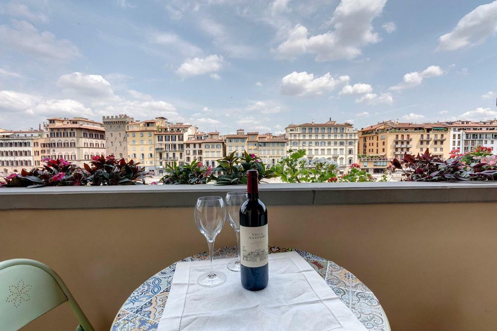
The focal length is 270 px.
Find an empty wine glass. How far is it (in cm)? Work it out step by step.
Pixel: (210, 230)
Endpoints: (210, 196), (211, 286)
Apparent span = √((211 - 210)² + (286 - 196)²) = 90 px
Actual span ≈ 24.7 cm
Distance from the camera = focal length · actual span / apparent span = 270 · 24.7 / 90 = 74.1 cm
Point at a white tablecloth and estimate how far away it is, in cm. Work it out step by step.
Pixel: (256, 308)
Endpoints: (168, 299), (353, 314)
Apparent span = √((353 - 168)² + (314 - 299)²) = 186 px
Actual span ≈ 43.9 cm
Distance from the camera = focal length · actual span / apparent span = 270 · 43.9 / 186 = 63.7 cm
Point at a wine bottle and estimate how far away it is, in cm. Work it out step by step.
Pixel: (254, 237)
Endpoints: (252, 170), (255, 290)
Apparent span = √((255 - 252)² + (290 - 170)²) = 120 px
Actual span ≈ 29.2 cm
Distance from the camera = focal length · actual span / apparent span = 270 · 29.2 / 120 = 65.7 cm
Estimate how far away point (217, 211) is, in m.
0.723
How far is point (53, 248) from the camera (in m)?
1.096
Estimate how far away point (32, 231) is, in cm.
108.3
